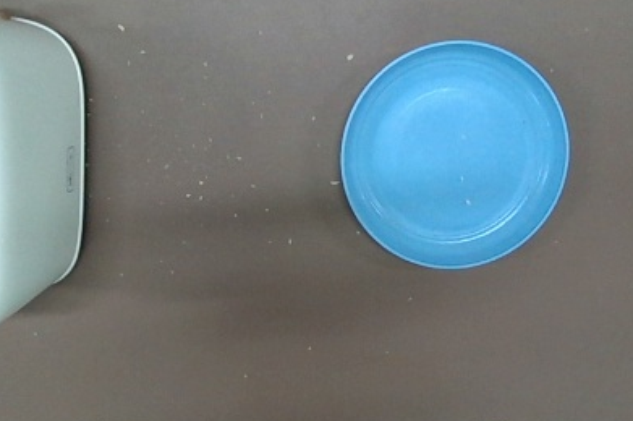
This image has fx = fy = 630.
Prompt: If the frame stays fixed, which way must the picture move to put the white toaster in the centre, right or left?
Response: right

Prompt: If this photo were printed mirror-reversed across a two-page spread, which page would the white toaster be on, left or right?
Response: right

